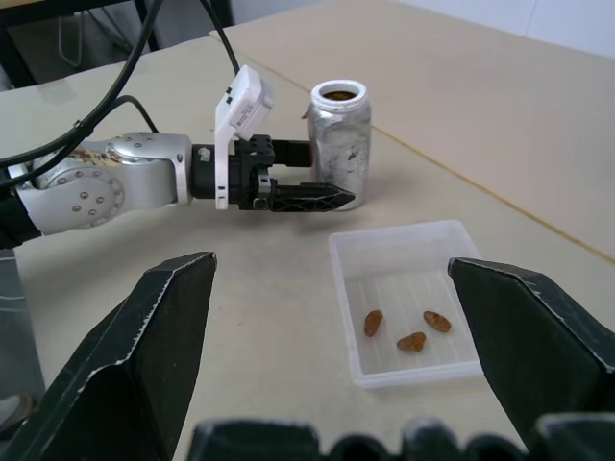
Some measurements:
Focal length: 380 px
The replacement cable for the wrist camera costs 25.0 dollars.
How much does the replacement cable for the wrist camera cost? 25.0 dollars
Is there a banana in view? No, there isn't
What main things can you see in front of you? Another robot arm, a silvery open-topped container, a clear plastic tray and three small brown pieces
dist pixel (430,257) to pixel (135,328), in millimetres? A rough figure will do. Say it as you would aloud. Two hundred seventy-three millimetres
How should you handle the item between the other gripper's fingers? Grip it gently by its sides and keep it upright so nothing inside spills out.
Not the pixel distance, the real one: how far is the box at (399,235) from pixel (506,287), in millimetres? A rough figure will do. Say it as you would aloud. Two hundred twenty millimetres
